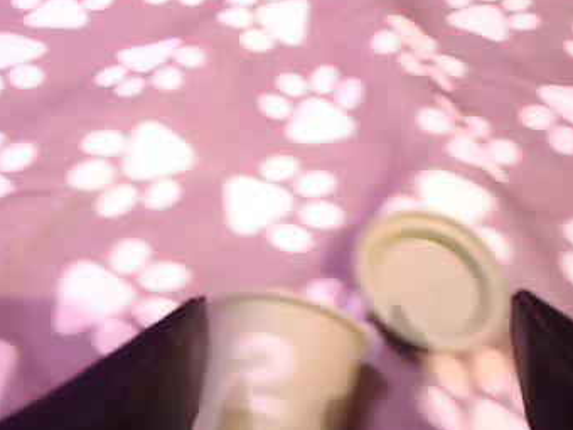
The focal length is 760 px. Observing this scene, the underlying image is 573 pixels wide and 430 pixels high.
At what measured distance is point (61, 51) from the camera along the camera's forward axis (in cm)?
24.7

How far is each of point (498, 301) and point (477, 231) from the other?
20mm

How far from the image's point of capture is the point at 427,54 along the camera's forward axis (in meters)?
0.241

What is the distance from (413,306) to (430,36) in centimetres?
11.3

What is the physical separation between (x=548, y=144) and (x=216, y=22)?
0.372 ft

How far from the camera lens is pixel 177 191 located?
208 mm

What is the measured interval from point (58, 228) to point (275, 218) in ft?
0.183

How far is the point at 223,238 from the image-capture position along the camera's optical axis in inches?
7.84

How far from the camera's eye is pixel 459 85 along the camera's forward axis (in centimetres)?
23.6

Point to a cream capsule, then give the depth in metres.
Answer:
(270, 407), 0.143 metres

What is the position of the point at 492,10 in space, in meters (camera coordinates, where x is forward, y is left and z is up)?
(0.261, -0.073, 0.072)

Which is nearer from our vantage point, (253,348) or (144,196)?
(253,348)

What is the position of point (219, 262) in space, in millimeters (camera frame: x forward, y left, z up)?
(195, 17, -12)

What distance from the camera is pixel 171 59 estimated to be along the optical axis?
239mm

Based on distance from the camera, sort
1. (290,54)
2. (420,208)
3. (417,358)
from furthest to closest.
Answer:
(290,54)
(420,208)
(417,358)

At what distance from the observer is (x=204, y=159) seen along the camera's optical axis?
0.708ft

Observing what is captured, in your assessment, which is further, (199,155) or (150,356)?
(199,155)

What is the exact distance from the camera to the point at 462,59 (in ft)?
0.800
